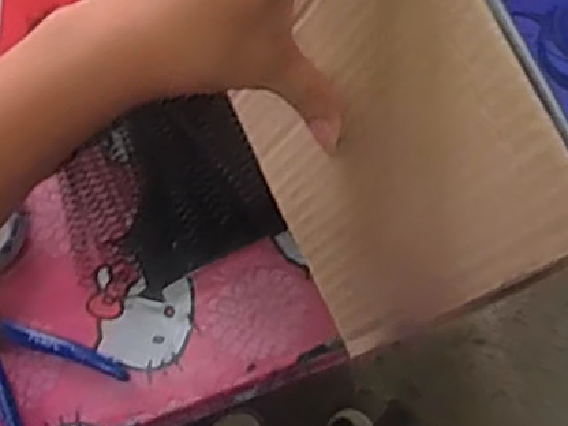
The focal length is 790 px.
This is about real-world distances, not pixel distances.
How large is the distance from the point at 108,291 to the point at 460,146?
322mm

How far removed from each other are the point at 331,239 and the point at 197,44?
123 mm

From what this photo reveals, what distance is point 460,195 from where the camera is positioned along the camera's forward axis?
316 mm

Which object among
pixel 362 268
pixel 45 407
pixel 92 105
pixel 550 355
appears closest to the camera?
pixel 92 105

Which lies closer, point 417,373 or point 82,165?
point 82,165

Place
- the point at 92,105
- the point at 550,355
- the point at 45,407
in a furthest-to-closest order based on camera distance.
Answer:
the point at 550,355
the point at 45,407
the point at 92,105

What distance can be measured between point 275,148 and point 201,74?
93mm

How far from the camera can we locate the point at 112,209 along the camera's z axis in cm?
56.5

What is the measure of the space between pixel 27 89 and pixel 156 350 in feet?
0.917

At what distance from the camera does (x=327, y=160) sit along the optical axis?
0.376m

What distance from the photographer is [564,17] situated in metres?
0.347

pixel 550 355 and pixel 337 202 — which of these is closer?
pixel 337 202

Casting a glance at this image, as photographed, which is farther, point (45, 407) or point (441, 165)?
point (45, 407)

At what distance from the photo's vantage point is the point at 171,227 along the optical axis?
562 mm

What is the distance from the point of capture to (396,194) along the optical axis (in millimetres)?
348

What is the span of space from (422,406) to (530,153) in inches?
45.79

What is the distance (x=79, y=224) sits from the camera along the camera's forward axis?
1.849 ft

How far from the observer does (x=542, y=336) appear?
4.520 ft

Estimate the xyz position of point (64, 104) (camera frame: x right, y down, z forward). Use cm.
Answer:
(-8.8, -4.3, 31.2)

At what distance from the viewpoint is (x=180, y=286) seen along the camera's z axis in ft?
1.830

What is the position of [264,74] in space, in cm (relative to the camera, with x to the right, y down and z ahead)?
(-0.9, -6.0, 34.2)

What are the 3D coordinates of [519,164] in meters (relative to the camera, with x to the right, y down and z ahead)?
(0.084, -0.017, 0.285)

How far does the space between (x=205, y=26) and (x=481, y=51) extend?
106 millimetres
